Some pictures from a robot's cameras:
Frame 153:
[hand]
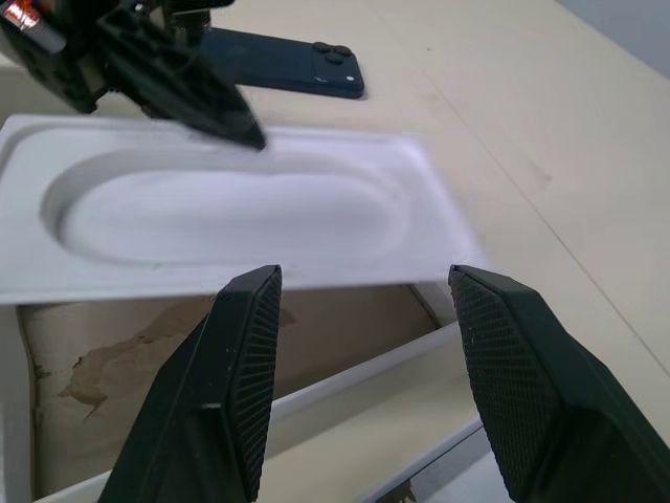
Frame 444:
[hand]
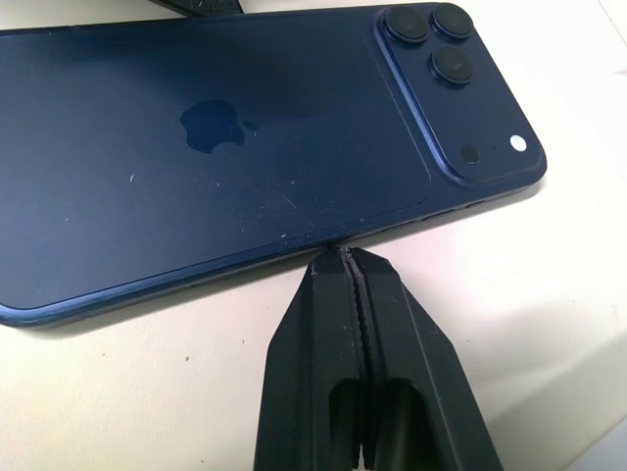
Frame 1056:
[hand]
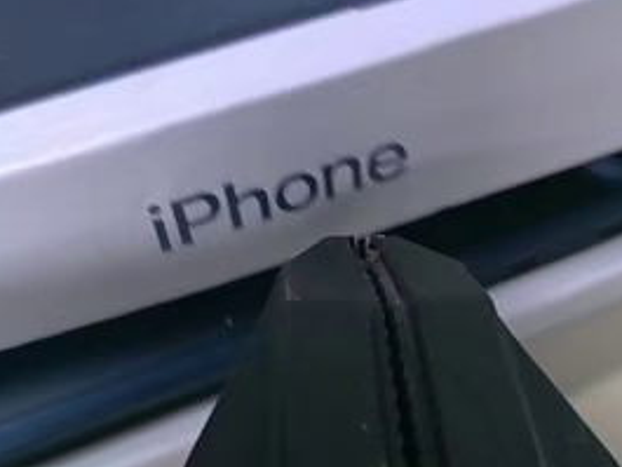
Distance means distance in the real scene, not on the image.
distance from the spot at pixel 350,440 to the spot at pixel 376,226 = 50mm
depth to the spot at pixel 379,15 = 97mm
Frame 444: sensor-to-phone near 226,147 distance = 100mm
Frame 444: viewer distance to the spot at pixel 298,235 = 94mm
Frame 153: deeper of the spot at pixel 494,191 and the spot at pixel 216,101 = the spot at pixel 494,191
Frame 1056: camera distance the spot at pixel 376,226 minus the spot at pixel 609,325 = -30mm
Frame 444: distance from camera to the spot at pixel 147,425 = 86mm
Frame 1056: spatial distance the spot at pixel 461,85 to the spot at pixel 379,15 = 12mm
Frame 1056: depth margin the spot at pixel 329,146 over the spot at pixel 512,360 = 27mm
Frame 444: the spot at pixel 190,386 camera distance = 90mm
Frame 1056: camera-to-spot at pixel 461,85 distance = 100mm
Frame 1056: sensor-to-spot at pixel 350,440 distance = 63mm
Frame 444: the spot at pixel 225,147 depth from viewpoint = 100mm
